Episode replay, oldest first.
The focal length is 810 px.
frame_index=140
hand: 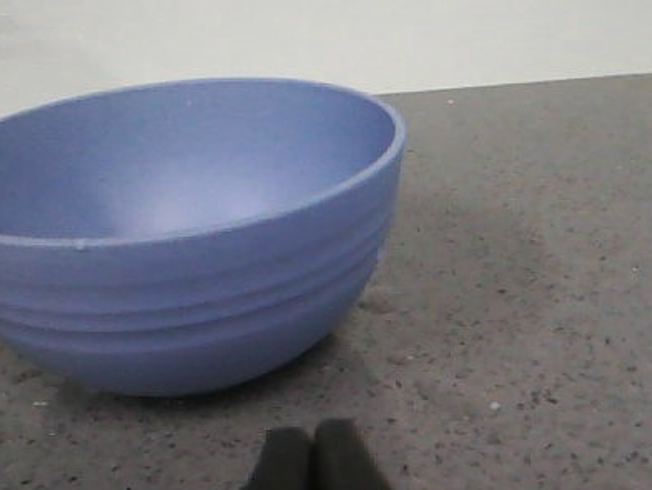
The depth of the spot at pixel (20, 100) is 577 mm.
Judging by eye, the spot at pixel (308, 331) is 230 mm from the camera.
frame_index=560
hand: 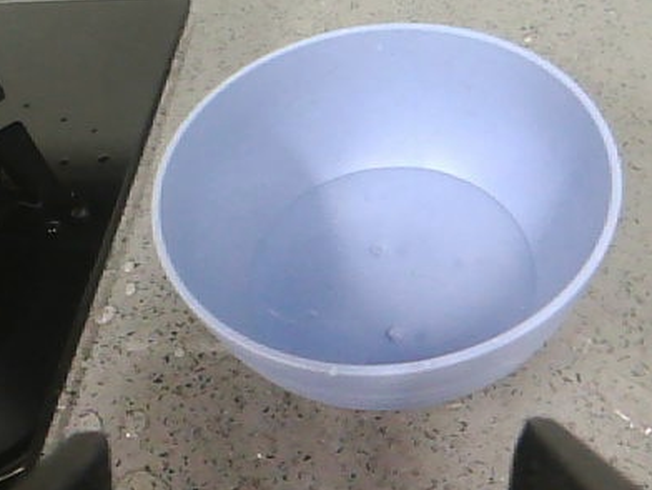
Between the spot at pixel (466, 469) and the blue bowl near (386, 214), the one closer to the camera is the spot at pixel (466, 469).
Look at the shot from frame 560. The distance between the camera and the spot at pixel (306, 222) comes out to 333 mm.
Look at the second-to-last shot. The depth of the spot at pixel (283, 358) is 238 mm.
